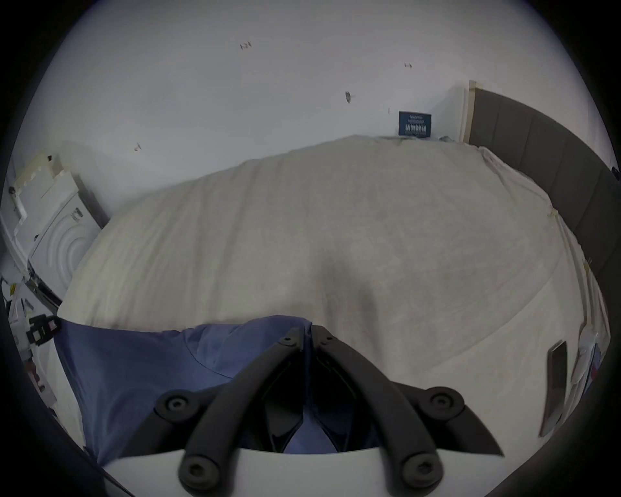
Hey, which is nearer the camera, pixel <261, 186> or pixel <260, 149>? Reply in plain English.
Of pixel <260, 149> and pixel <261, 186>, the one nearer the lens is pixel <261, 186>.
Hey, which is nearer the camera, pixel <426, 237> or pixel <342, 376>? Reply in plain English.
Of pixel <342, 376> and pixel <426, 237>, the one nearer the lens is pixel <342, 376>.
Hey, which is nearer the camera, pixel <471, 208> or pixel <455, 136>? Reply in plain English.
Of pixel <455, 136> and pixel <471, 208>, the one nearer the lens is pixel <471, 208>.
